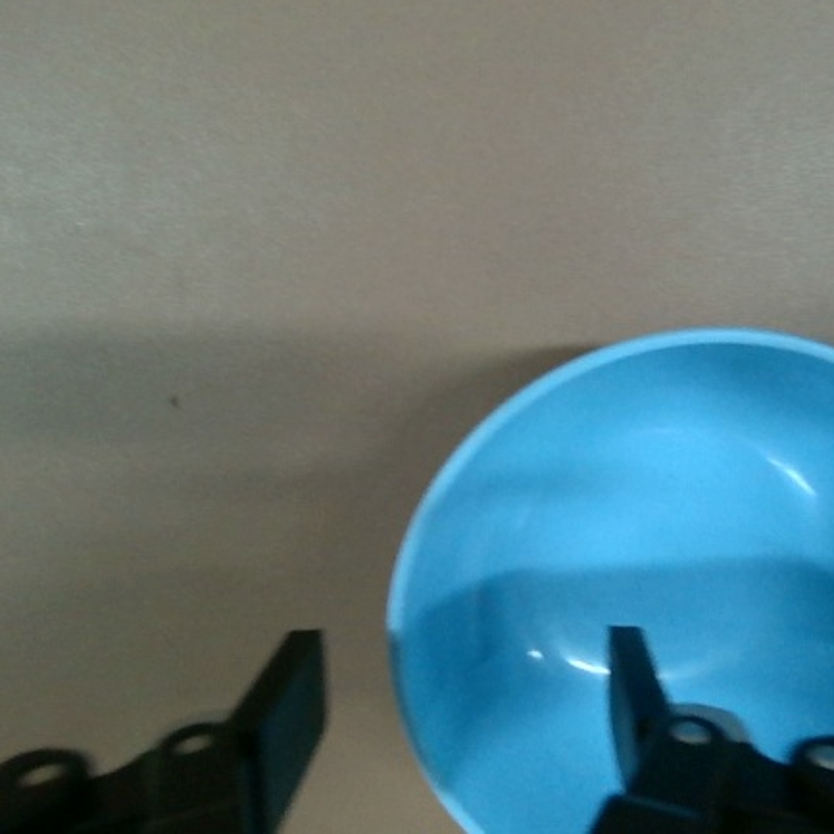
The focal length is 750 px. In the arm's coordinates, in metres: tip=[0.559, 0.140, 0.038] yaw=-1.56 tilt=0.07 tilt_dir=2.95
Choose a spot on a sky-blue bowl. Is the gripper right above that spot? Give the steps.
Sky-blue bowl: at (748, 496)
Where the gripper would land: (472, 618)
Error right in the image ~ 0.072 m
Error up in the image ~ 0.026 m
Image right, in the arm's axes = (cos(yaw), sin(yaw)) = (cos(-1.56), sin(-1.56)) = (0.011, -1.000)
Image up, in the arm's axes = (-sin(yaw), cos(yaw)) = (1.000, 0.011)
Move = error right * image right + error up * image up = 0.072 * (0.011, -1.000) + 0.026 * (1.000, 0.011) = (0.027, -0.072) m
New position = tip + move = (0.559, 0.140) + (0.027, -0.072) = (0.586, 0.068) m
Length of the move = sqrt(0.027**2 + (-0.072)**2) = 0.077 m
Lined up (within 0.02 m)? 0.077 >= 0.02, so no
